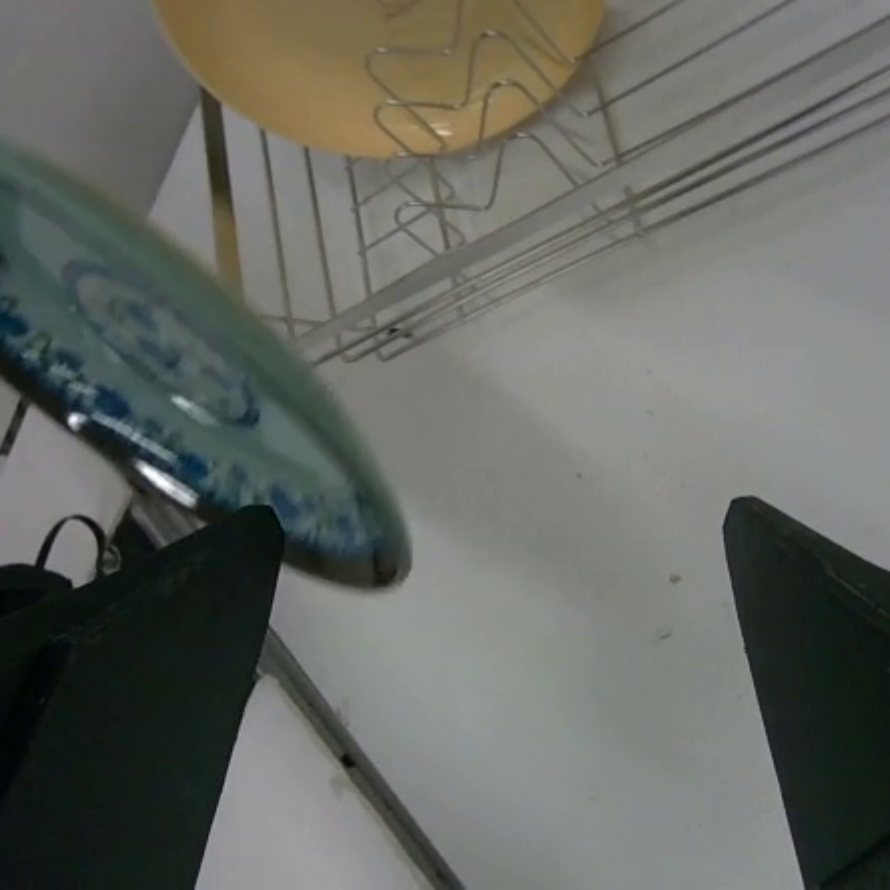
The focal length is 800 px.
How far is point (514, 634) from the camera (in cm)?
40.9
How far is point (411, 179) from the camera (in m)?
0.47
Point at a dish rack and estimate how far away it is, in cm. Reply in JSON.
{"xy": [758, 47], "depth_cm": 36.3}
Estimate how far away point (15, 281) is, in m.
0.19
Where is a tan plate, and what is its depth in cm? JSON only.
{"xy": [277, 17], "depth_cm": 36.7}
